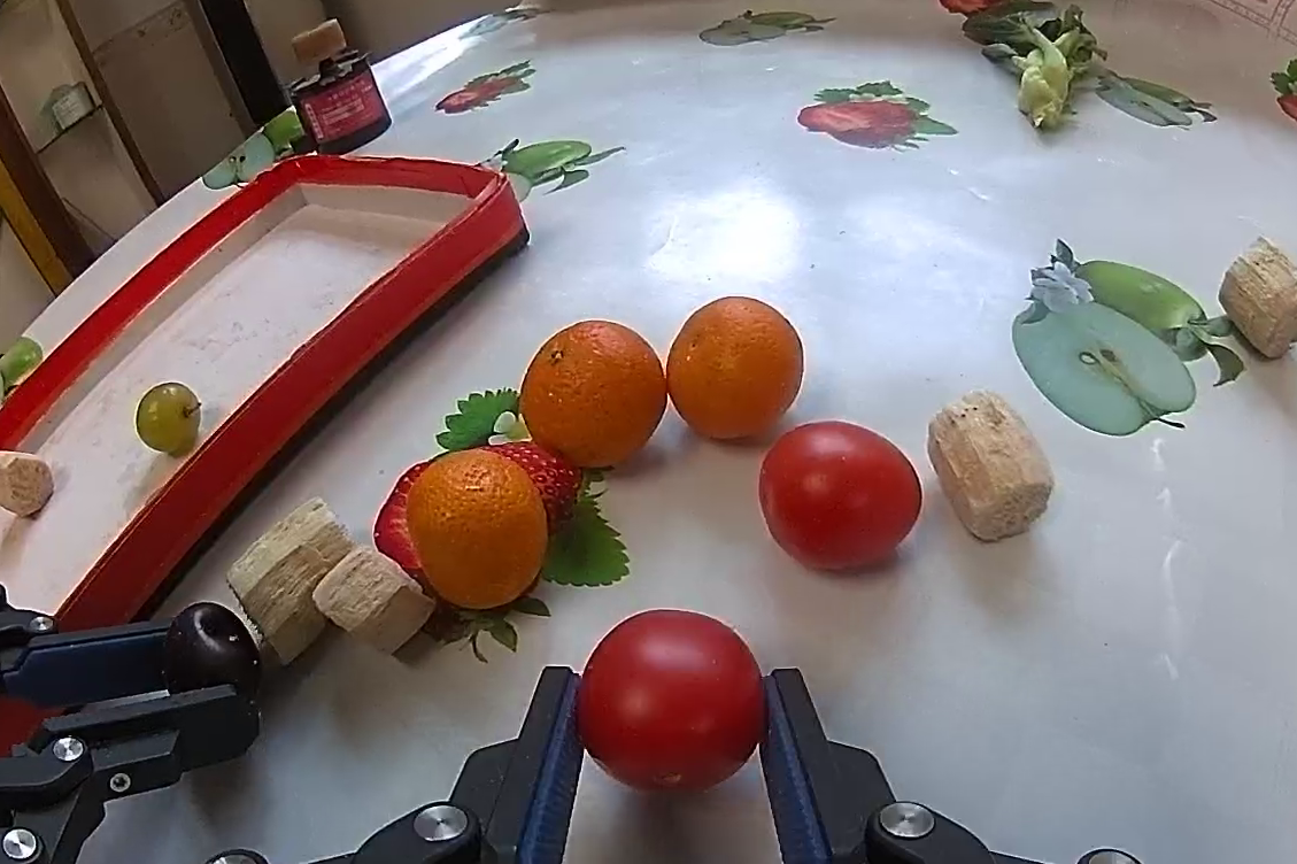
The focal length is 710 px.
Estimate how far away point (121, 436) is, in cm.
23.9
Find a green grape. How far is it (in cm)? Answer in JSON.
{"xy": [166, 413], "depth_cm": 20.6}
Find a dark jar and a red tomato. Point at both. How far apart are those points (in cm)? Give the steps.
Dark jar: pixel (338, 101), depth ≈ 36.4 cm
Red tomato: pixel (670, 692), depth ≈ 10.3 cm
Offset across the image ≈ 35.7 cm
Depth offset = 36.4 - 10.3 = 26.1 cm
Total distance = sqrt(offset across the image^2 + depth offset^2) = sqrt(35.7^2 + 26.1^2) = 44.2 cm
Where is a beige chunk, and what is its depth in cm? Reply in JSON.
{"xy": [989, 459], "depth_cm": 13.8}
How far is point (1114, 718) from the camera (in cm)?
11.9
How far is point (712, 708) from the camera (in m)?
0.103
